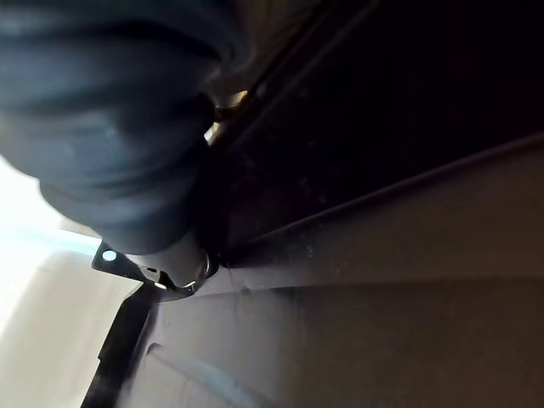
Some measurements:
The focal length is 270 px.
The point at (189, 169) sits 69 mm from the camera.
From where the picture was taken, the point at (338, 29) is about 65 mm away.
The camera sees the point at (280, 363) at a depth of 74 mm.
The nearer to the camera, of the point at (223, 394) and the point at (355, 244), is the point at (355, 244).
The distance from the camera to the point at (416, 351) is 46 mm.
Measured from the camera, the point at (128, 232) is 73 mm away.
